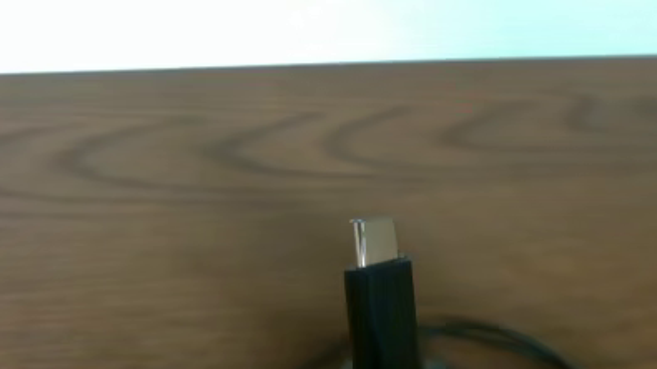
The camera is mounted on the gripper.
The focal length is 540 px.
[request] how much further back is the surface at (343, 238) compared to the black plug located at (380, 311)
(Unit: millimetres) A rough figure will do. Just the number.
[reply] 327
[request] does the surface at (523, 77) sit further than 1000 mm away from the lens
[reply] no
[request] what is distance between the black plug located at (380, 311) and the surface at (343, 238)
(Unit: millimetres) A rough figure will do. Just the number.
[reply] 328
[request] Depth ordering question: the surface at (341, 309) in front of the surface at (132, 82) relative to the camera?
[reply] yes
[request] Compute the depth of the surface at (413, 117) in camera coordinates. (Unit: millimetres) A rough figure will do. Just the number.
[reply] 492
[request] Give me the range from the camera to the surface at (187, 208). (Unit: millimetres) A rough figure will do. Just the number.
[reply] 416
[request] How far apart are the surface at (341, 309) and the surface at (122, 213) in real space, point to point? (Unit: millimetres) A rough figure will do. Just the number.
[reply] 174
